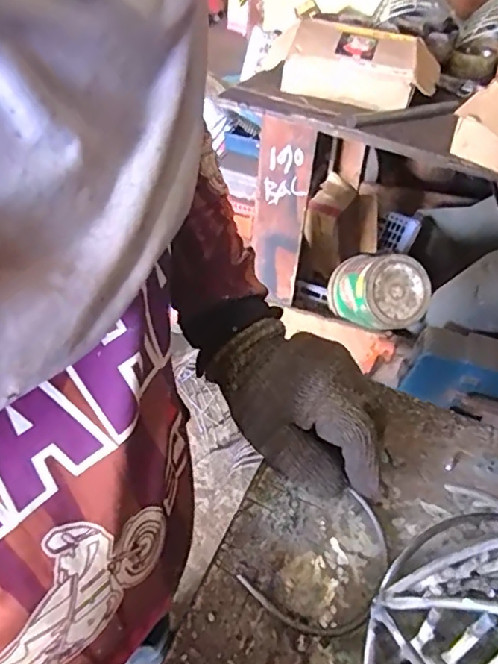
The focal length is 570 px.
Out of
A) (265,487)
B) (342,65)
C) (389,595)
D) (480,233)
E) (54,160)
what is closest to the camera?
(54,160)

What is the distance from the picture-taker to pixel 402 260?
132.7 cm

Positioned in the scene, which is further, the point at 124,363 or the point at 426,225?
the point at 426,225

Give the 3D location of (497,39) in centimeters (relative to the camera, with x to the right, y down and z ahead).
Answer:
(62.4, -73.5, 140.0)

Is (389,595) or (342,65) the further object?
(342,65)

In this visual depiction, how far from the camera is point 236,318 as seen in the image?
0.416 m

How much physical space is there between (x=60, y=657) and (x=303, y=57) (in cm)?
113.7

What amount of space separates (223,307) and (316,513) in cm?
16.1

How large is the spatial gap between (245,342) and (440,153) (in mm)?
768

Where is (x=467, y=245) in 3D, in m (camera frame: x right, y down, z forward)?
(0.693, -0.275, 1.782)

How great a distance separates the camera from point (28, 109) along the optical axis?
17.8cm

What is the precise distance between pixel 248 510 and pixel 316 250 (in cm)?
128.9

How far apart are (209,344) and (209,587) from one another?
16.3 cm

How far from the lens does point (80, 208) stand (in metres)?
0.211

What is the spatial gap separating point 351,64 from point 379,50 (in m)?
0.075

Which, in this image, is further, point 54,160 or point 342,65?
point 342,65

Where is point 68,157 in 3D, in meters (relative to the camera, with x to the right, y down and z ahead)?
(-0.063, -0.061, 0.195)

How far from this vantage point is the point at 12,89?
0.172 m

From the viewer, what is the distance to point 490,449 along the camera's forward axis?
44.3 centimetres

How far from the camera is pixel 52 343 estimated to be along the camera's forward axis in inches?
7.92

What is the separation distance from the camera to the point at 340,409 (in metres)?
0.380

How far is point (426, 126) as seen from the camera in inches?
40.83

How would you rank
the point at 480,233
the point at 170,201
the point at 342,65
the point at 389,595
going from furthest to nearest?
the point at 480,233
the point at 342,65
the point at 389,595
the point at 170,201
